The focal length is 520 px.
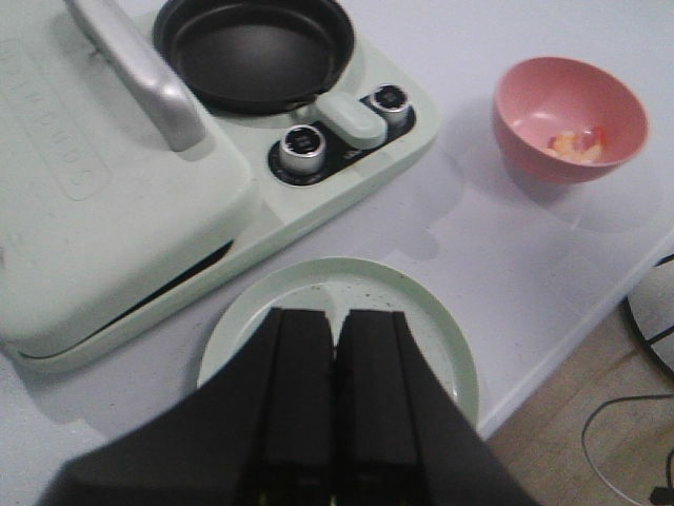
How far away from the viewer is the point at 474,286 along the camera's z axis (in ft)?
1.358

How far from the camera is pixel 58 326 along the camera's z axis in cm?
27.5

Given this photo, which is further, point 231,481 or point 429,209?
point 429,209

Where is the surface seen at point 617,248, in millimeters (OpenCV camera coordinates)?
(239, 14, 447)

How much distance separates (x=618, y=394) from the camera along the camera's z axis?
123.5 centimetres

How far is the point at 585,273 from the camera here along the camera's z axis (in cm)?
43.0

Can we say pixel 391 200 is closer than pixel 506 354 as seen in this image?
No

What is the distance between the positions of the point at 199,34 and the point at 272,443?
45.0 centimetres

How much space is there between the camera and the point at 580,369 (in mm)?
1262

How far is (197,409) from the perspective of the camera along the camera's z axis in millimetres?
77

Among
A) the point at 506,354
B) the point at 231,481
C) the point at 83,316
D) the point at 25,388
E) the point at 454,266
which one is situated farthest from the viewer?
the point at 454,266

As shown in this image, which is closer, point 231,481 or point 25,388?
point 231,481

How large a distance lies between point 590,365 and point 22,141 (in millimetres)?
1304

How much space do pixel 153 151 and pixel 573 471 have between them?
46.21 inches

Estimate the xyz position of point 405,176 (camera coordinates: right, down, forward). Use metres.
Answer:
(0.062, -0.050, 0.468)

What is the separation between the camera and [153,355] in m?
0.359

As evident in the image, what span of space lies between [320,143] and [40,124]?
177mm

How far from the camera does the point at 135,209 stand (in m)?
0.294

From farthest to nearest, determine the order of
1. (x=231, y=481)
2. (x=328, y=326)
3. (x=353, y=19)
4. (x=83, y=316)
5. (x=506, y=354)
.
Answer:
(x=353, y=19) → (x=506, y=354) → (x=83, y=316) → (x=328, y=326) → (x=231, y=481)

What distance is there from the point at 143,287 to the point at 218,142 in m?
0.095

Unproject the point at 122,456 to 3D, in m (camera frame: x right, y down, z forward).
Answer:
(-0.027, 0.028, 0.065)

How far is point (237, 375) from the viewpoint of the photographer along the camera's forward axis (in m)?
0.087

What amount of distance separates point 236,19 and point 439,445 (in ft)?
1.554
